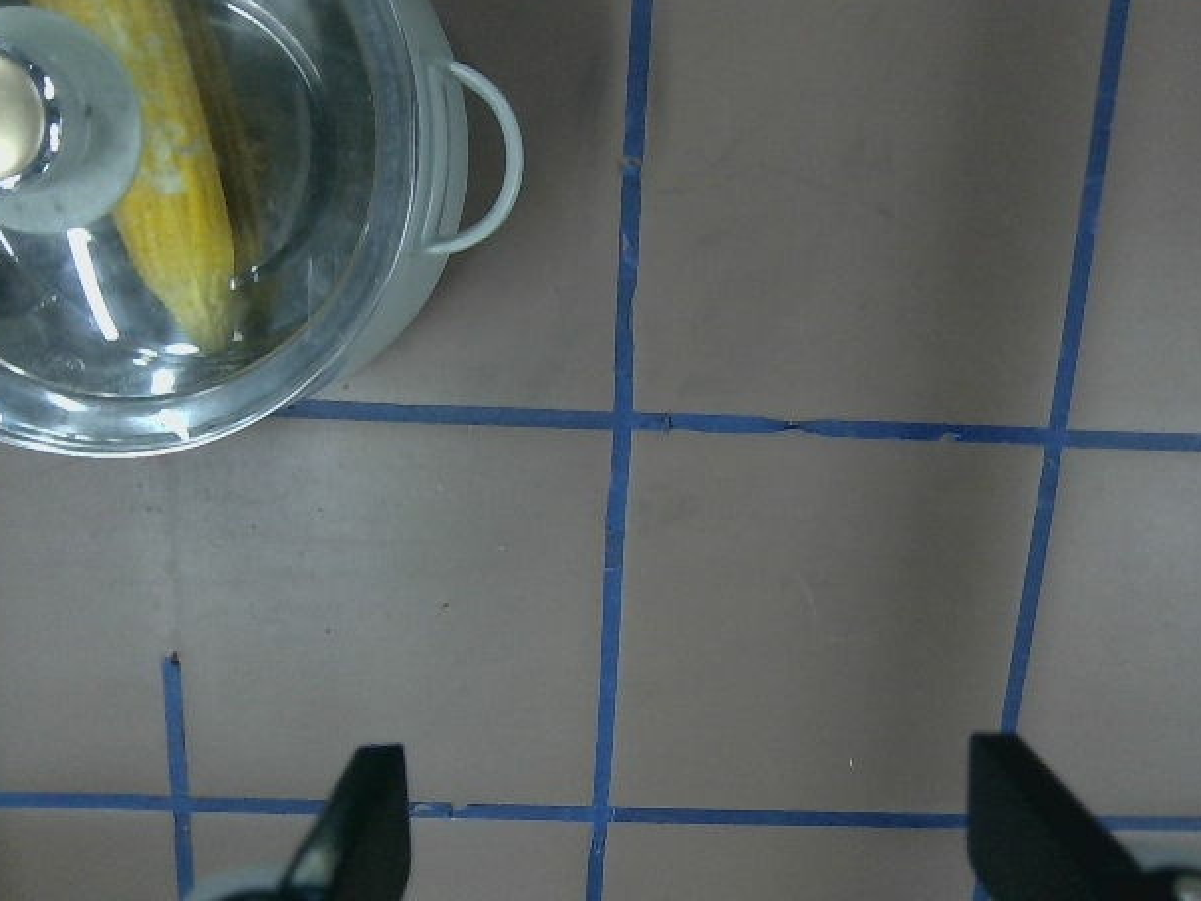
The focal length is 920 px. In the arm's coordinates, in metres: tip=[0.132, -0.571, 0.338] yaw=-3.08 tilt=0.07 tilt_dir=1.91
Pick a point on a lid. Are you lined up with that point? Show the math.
Lid: at (197, 118)
Going straight down, the gripper lands at: (625, 430)
Error right in the picture: about -0.178 m
Error up in the picture: about 0.150 m
Picture right, in the arm's axes = (cos(yaw), sin(yaw)) = (cos(-3.08), sin(-3.08)) = (-0.998, -0.062)
Picture up, in the arm's axes = (-sin(yaw), cos(yaw)) = (0.062, -0.998)
Move = error right * picture right + error up * picture up = -0.178 * (-0.998, -0.062) + 0.150 * (0.062, -0.998) = (0.187, -0.139) m
New position = tip + move = (0.132, -0.571) + (0.187, -0.139) = (0.319, -0.710) m
Distance to move = sqrt(0.187^2 + (-0.139)^2) = 0.233 m
Lined up (within 0.02 m)? 0.233 >= 0.02, so no
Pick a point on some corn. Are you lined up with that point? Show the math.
Corn: at (175, 217)
Going straight down, the gripper lands at: (625, 430)
Error right in the picture: about -0.185 m
Error up in the picture: about 0.109 m
Picture right, in the arm's axes = (cos(yaw), sin(yaw)) = (cos(-3.08), sin(-3.08)) = (-0.998, -0.062)
Picture up, in the arm's axes = (-sin(yaw), cos(yaw)) = (0.062, -0.998)
Move = error right * picture right + error up * picture up = -0.185 * (-0.998, -0.062) + 0.109 * (0.062, -0.998) = (0.191, -0.097) m
New position = tip + move = (0.132, -0.571) + (0.191, -0.097) = (0.323, -0.668) m
Distance to move = sqrt(0.191^2 + (-0.097)^2) = 0.214 m
Lined up (within 0.02 m)? 0.214 >= 0.02, so no
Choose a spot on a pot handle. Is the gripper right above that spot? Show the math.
Pot handle: at (515, 155)
Going straight down, the gripper lands at: (625, 430)
Error right in the picture: about -0.043 m
Error up in the picture: about 0.128 m
Picture right, in the arm's axes = (cos(yaw), sin(yaw)) = (cos(-3.08), sin(-3.08)) = (-0.998, -0.062)
Picture up, in the arm's axes = (-sin(yaw), cos(yaw)) = (0.062, -0.998)
Move = error right * picture right + error up * picture up = -0.043 * (-0.998, -0.062) + 0.128 * (0.062, -0.998) = (0.051, -0.125) m
New position = tip + move = (0.132, -0.571) + (0.051, -0.125) = (0.183, -0.696) m
Distance to move = sqrt(0.051^2 + (-0.125)^2) = 0.135 m
Lined up (within 0.02 m)? 0.135 >= 0.02, so no
